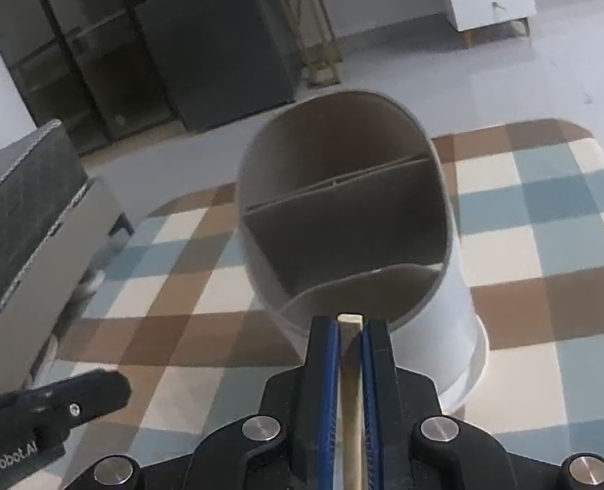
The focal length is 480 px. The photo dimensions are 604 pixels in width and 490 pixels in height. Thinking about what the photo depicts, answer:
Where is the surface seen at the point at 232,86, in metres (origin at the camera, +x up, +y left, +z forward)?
(0.627, 0.286, 1.835)

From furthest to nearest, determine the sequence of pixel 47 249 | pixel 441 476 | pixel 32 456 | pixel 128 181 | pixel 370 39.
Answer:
pixel 370 39, pixel 128 181, pixel 47 249, pixel 32 456, pixel 441 476

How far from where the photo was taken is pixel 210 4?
1624 millimetres

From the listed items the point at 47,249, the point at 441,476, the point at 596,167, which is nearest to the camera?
the point at 441,476

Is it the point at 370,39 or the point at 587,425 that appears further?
the point at 370,39

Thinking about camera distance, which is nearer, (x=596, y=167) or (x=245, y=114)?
(x=596, y=167)

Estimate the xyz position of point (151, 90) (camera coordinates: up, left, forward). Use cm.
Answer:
(66.3, 67.2, 197.3)

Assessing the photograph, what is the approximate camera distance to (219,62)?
1.772m

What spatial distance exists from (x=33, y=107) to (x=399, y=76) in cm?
175.8

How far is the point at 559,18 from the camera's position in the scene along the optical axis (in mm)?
1741

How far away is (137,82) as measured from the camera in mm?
1951

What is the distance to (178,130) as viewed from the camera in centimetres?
206.8

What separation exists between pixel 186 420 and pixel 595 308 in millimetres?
314

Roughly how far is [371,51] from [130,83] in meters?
1.106

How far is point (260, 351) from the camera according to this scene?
0.383 meters

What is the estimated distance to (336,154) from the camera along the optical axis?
0.903 ft

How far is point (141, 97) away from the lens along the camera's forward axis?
1996mm

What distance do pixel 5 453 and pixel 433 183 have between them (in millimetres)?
220

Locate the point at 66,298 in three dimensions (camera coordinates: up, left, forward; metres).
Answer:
(-0.132, 0.553, 1.029)

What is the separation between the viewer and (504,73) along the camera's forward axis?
1.456 metres

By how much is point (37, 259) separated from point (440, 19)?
199.6cm

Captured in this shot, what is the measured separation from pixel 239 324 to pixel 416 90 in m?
1.369

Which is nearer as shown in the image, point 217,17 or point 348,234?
point 348,234
